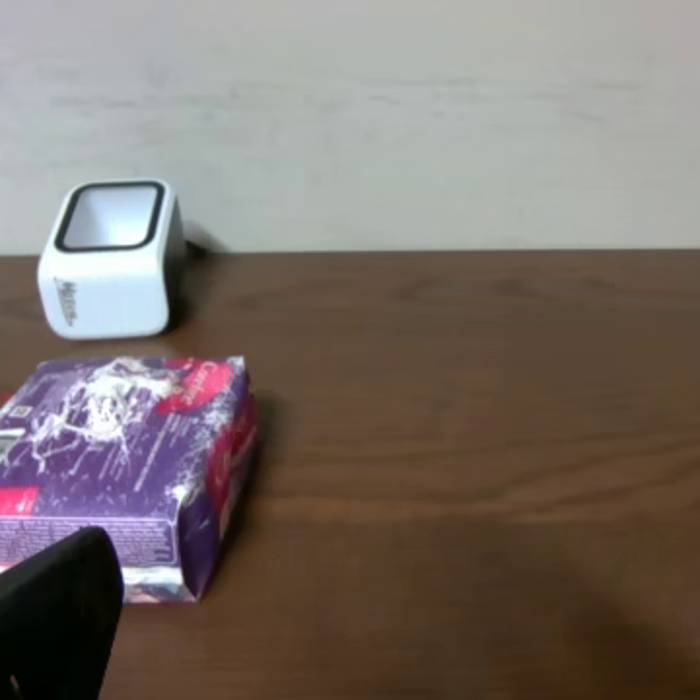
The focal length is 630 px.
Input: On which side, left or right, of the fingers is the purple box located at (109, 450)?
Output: Left.
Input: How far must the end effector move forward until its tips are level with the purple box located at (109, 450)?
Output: 15.9 centimeters.
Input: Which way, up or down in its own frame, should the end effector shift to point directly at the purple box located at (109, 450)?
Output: Down.
